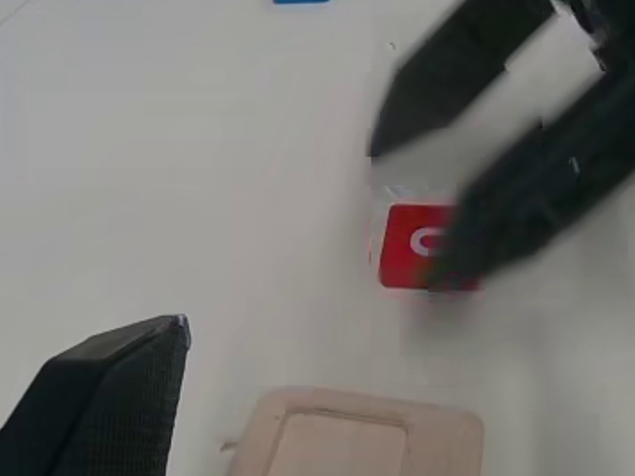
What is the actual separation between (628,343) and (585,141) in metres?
0.064

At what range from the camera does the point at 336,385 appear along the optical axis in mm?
197

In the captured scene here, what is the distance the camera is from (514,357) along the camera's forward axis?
0.196 m

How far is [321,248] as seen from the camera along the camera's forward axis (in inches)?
9.52

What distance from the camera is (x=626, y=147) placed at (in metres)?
0.170

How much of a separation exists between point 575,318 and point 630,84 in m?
0.073

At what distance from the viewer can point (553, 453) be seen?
0.567 ft

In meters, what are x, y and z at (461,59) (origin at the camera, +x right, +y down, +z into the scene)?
(0.045, -0.056, 0.220)

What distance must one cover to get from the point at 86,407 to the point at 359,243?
0.572 ft

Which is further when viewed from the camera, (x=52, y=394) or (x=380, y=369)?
(x=380, y=369)

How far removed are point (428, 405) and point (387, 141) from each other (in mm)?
94

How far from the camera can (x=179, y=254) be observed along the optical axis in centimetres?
25.1

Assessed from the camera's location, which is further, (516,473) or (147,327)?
(516,473)

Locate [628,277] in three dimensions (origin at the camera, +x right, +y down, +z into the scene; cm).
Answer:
(9.7, 1.2, 21.2)

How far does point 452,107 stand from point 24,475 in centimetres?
19.2

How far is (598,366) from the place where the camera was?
189mm

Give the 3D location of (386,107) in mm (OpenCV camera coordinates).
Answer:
(23, -43, 234)

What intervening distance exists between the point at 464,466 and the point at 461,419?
0.045 feet

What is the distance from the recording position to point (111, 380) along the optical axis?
77 millimetres

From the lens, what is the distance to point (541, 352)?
7.71 inches
